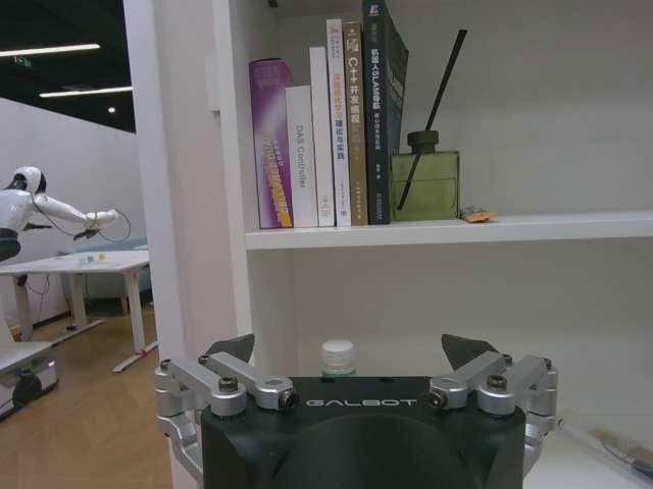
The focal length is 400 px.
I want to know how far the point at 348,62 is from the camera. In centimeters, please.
Roughly 45.7 cm

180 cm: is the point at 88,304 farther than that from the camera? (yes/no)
Yes

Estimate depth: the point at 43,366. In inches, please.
Roughly 95.1 in

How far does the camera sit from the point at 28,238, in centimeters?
Roughly 350.2 cm

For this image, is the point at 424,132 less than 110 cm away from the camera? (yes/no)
Yes

